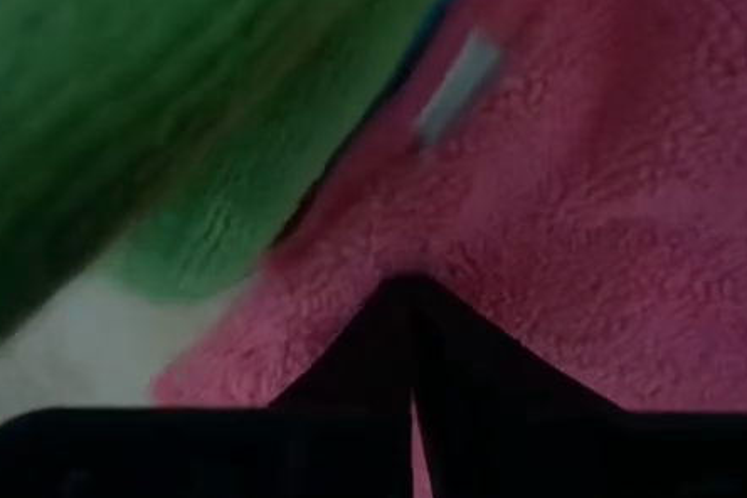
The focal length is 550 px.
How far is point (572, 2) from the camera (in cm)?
10.0
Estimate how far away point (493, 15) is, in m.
0.101
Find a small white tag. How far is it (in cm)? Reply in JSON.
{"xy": [471, 71], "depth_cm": 10.5}
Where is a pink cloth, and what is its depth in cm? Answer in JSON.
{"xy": [651, 207], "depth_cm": 10.8}
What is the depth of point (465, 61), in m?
0.104
